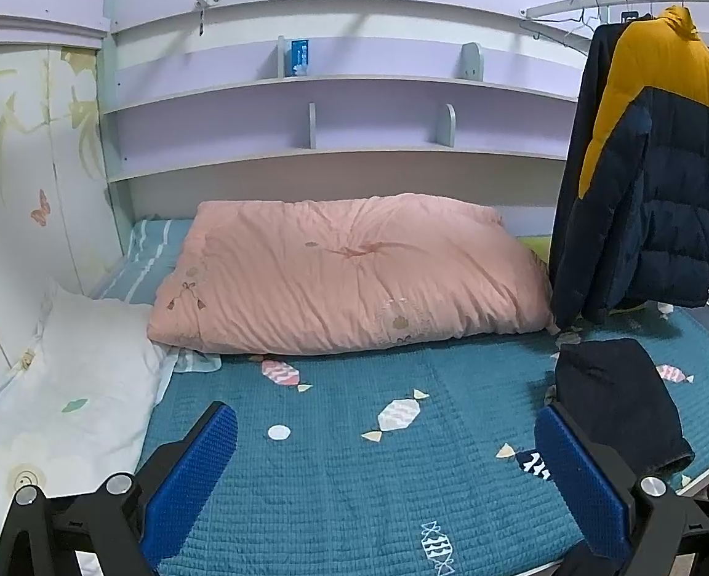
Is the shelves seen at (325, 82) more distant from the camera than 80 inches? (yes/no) No
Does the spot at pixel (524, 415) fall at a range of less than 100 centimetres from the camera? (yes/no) Yes
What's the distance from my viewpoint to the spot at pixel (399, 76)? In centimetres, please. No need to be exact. 106 centimetres.
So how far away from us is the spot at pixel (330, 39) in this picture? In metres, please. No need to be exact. 1.05 metres from the camera.
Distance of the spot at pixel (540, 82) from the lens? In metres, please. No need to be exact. Looks like 1.17 metres.
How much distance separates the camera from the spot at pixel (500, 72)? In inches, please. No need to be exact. About 45 inches from the camera.
